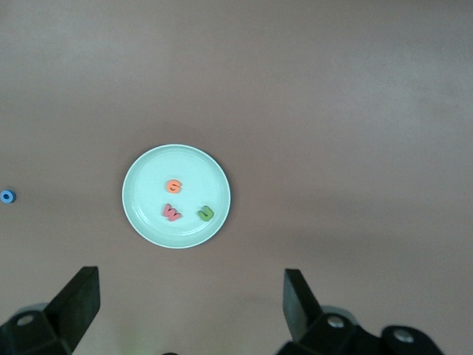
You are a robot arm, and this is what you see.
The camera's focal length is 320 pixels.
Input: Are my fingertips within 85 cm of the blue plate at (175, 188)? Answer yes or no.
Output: Yes.
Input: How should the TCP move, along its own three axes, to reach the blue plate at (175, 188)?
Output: 5.8 cm to the left, then 4.0 cm down, then 42.6 cm forward.
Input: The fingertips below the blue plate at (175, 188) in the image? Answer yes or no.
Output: Yes.
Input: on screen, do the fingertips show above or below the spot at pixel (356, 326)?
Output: Above.
